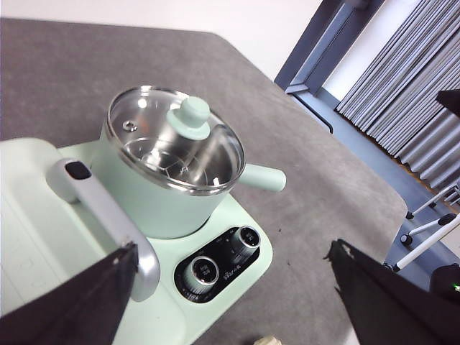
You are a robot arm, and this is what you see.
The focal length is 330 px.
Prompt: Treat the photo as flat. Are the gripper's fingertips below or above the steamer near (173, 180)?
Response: below

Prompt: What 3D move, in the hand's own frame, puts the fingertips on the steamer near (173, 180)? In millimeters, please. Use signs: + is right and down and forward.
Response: [-59, 43, 178]

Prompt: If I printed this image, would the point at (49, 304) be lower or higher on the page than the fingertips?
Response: lower

